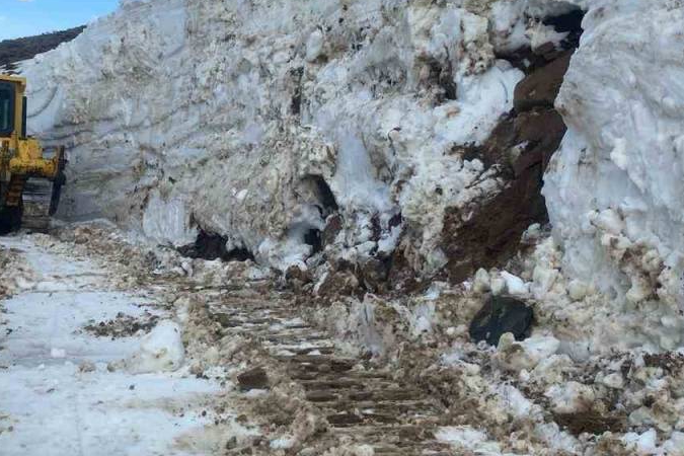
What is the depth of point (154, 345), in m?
5.000
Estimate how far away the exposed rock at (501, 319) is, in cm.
484.8
